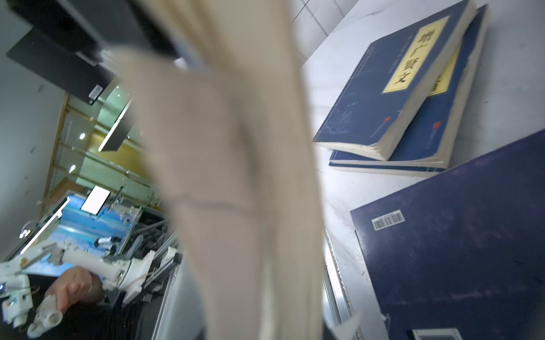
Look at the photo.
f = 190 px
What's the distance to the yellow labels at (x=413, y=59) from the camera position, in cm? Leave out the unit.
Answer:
22.9
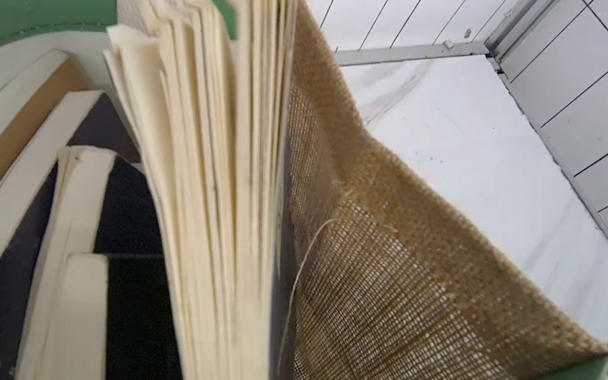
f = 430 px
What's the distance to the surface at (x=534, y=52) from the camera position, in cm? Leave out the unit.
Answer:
67.9
